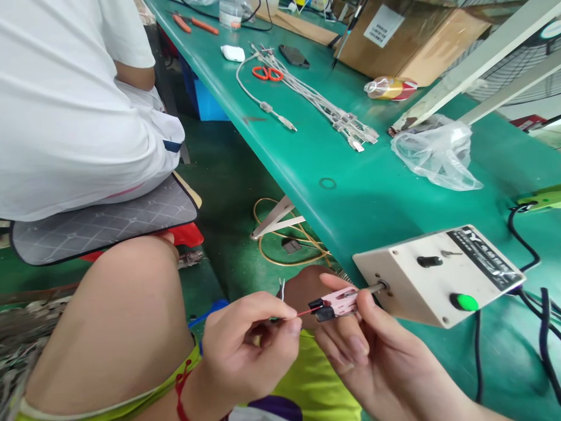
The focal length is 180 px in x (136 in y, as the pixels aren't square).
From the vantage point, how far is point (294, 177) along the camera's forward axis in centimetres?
29.6

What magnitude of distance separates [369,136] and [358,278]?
15.55 inches

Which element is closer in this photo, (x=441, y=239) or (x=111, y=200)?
(x=441, y=239)

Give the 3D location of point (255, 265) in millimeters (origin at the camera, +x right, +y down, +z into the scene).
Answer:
(-135, 383, 949)

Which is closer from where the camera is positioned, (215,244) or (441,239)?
(441,239)

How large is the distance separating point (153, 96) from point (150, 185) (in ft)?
1.048

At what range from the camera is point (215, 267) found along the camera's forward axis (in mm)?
898

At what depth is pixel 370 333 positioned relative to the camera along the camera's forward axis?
0.548 ft

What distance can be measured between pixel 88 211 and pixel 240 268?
693 millimetres

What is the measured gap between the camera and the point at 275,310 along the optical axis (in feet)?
0.472

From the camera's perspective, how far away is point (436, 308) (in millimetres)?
168

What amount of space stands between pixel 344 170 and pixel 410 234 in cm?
17.5

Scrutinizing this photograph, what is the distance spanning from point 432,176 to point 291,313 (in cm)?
45.1

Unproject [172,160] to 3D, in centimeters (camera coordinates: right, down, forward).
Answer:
(-28.1, -17.1, 45.9)

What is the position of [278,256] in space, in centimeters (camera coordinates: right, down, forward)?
(-1.3, 33.7, 101.7)

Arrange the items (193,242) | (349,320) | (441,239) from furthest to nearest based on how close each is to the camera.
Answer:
(193,242) > (441,239) > (349,320)

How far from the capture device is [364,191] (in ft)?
1.049

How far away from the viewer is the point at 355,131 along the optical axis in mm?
412

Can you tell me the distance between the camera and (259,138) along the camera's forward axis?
12.81 inches

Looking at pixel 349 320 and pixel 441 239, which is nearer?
pixel 349 320

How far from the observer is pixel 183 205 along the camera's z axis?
480 mm

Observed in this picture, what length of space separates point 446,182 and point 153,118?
0.658m

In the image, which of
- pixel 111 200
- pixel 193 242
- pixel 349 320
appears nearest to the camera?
pixel 349 320
